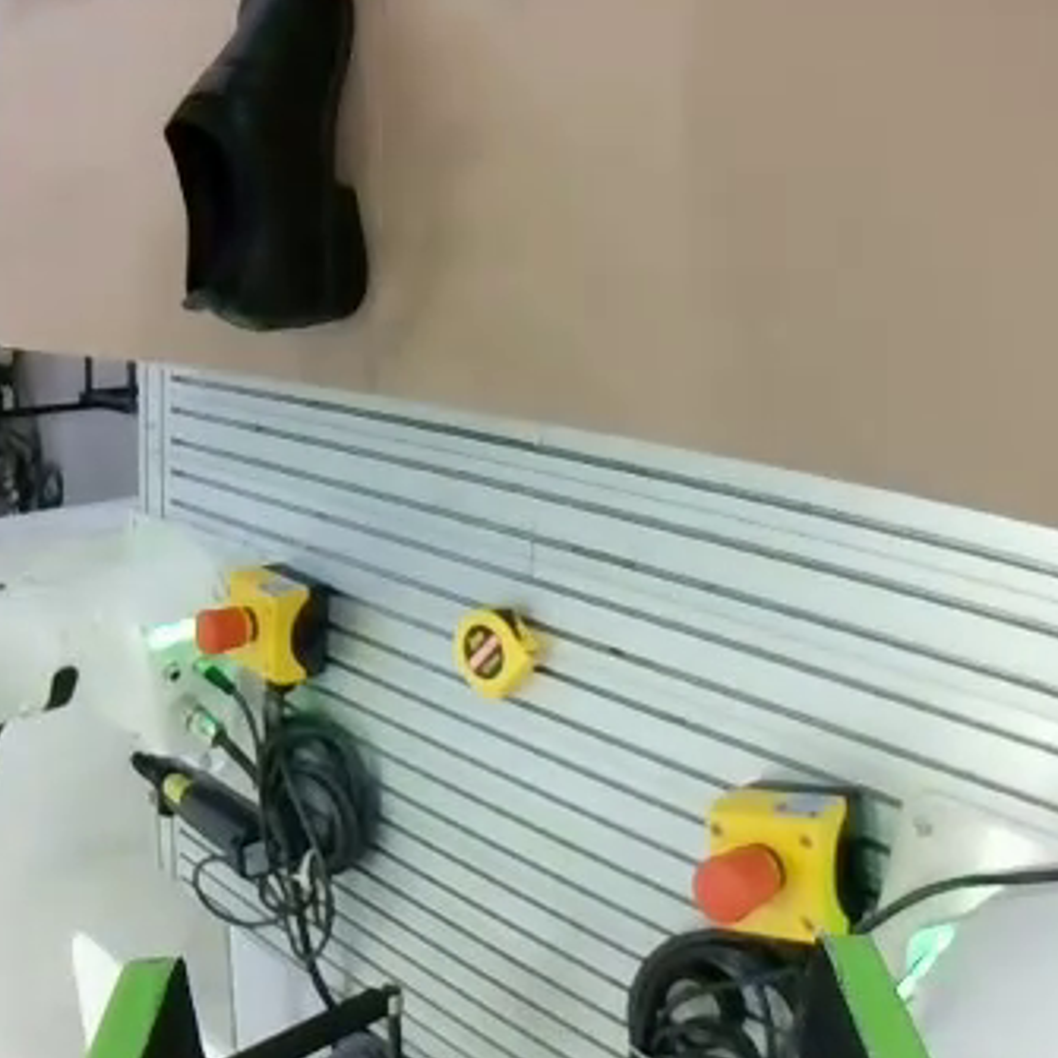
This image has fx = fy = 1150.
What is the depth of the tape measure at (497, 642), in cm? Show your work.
Actual span ≈ 5.9 cm
Edges: (497, 611), (497, 696)
Apparent span = 696 - 611 = 85 px
Depth = focal length × actual span / apparent span = 1150 × 5.9 / 85 = 79.8 cm
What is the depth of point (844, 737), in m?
0.635
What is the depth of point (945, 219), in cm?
39.9
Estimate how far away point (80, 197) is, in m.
0.839
